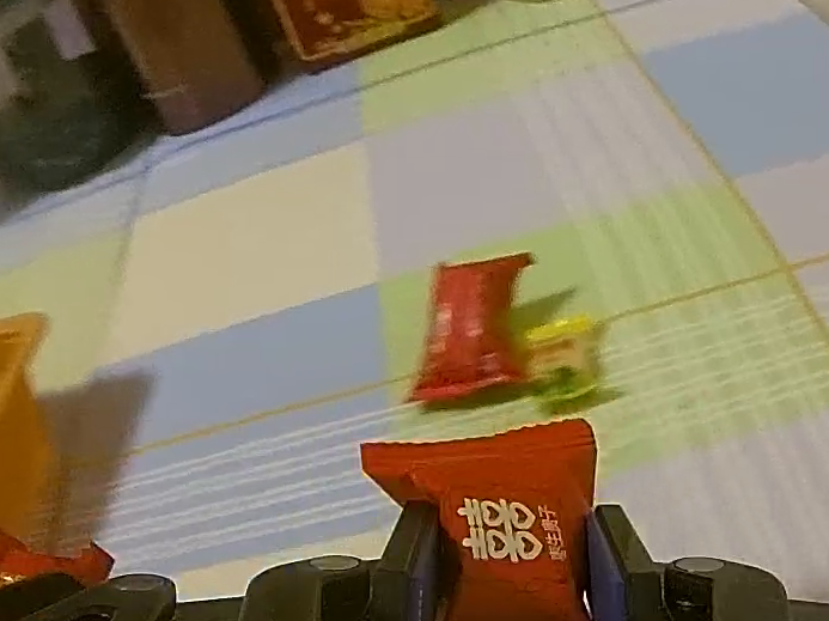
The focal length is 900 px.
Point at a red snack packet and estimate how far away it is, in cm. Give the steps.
Location: (470, 349)
Edge pixels: (467, 395), (475, 263)
Apparent size = √((475 - 467)² + (395 - 263)²) = 132 px
True size ≈ 5.5 cm
Depth = focal length × true size / apparent size = 900 × 5.5 / 132 = 37.5 cm
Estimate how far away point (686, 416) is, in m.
0.323
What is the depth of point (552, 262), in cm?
40.8
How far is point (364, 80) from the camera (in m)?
0.599
